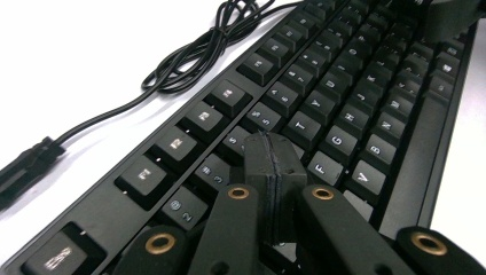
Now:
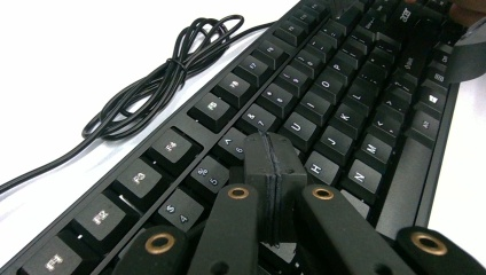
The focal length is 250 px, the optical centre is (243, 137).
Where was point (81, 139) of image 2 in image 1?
[139, 93]
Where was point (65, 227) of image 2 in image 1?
[146, 151]
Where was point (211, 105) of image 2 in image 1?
[256, 63]
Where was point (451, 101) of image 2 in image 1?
[462, 70]
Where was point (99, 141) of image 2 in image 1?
[155, 94]
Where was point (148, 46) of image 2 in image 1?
[189, 19]
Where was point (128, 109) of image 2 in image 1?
[180, 68]
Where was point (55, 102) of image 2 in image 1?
[113, 62]
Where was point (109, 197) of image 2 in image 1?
[180, 130]
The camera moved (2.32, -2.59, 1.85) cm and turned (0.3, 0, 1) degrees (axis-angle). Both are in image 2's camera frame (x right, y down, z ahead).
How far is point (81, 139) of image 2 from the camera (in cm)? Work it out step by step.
Match in image 1: (139, 93)
Lens distortion: small
Without the rotation = (139, 93) rotated by (-0.3, 0, -1) degrees = (138, 96)
Shift in x = 138 − 81 = 57 px
Pixels from centre = 138 − 243 = -105 px
Depth = (focal length × move right − pixels from centre × move ahead) / shift = (250 × 2.32 − (-105) × 1.85) / 57 = (580 − (-194.25)) / 57 = 774.25 / 57 = 13.6 cm
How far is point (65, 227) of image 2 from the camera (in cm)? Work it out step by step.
Match in image 1: (146, 151)
Lens distortion: small
Without the rotation = (146, 151) rotated by (-0.3, 0, -1) degrees = (146, 154)
Shift in x = 146 − 65 = 81 px
Pixels from centre = 146 − 243 = -97 px
Depth = (focal length × move right − pixels from centre × move ahead) / shift = (250 × 2.32 − (-97) × 1.85) / 81 = (580 − (-179.45)) / 81 = 759.45 / 81 = 9.4 cm
